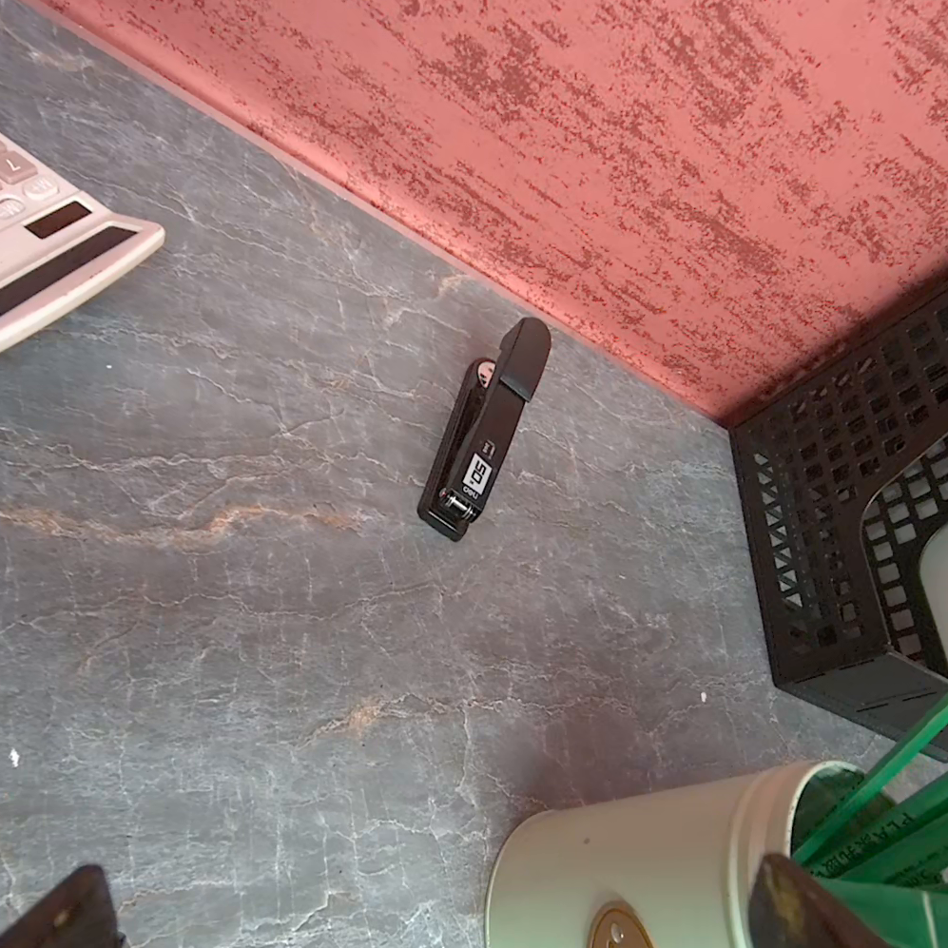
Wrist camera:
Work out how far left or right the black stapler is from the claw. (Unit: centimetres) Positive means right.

4.2

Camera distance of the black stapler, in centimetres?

39.9

